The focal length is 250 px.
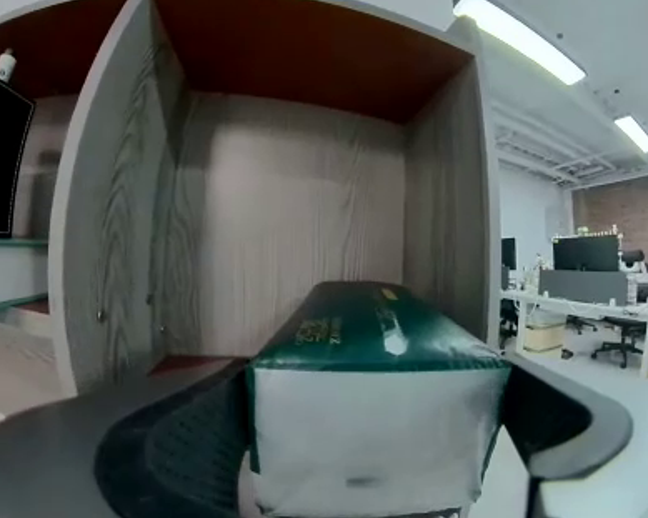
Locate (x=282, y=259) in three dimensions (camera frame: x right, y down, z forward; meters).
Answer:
(-0.040, 0.000, 0.248)

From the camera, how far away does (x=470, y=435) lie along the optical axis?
76mm

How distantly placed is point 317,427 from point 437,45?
0.241m

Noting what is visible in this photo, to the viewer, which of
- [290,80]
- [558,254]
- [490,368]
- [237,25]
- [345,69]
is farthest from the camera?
[558,254]

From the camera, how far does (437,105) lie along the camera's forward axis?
0.631 ft

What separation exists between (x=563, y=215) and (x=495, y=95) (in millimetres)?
3258

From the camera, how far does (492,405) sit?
75 mm

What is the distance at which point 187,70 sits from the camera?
195 mm

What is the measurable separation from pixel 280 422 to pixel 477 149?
0.193 meters

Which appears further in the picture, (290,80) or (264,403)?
(290,80)

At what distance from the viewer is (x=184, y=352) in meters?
0.235

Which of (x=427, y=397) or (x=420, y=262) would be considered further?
(x=420, y=262)

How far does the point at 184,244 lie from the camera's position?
9.23 inches

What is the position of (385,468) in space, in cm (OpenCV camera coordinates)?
(1.9, 8.0, 7.9)

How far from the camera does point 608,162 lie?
2176mm

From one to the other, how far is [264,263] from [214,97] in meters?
0.181

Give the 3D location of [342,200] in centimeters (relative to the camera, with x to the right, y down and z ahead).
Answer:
(1.8, -6.0, 25.5)

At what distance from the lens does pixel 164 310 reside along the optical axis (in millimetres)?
229

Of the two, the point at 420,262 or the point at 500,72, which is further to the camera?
the point at 500,72

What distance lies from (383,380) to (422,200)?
0.190 m

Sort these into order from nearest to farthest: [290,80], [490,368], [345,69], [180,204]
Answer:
[490,368], [345,69], [290,80], [180,204]

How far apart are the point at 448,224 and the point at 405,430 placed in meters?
0.156

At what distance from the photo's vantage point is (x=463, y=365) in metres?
0.077
